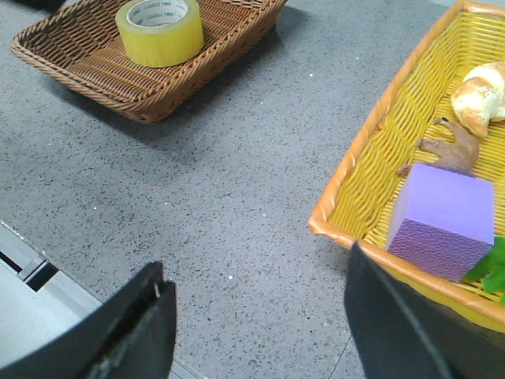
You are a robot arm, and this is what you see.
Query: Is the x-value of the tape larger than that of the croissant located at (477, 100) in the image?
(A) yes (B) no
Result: B
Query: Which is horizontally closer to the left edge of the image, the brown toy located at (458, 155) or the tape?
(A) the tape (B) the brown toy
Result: A
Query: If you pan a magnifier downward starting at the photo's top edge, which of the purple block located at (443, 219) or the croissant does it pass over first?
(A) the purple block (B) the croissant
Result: B
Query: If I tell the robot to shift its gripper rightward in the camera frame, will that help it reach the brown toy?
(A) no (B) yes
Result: B
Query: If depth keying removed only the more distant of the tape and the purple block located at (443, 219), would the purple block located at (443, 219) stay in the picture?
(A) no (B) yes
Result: B
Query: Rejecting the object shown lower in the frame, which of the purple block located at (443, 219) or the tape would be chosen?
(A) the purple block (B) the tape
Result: B
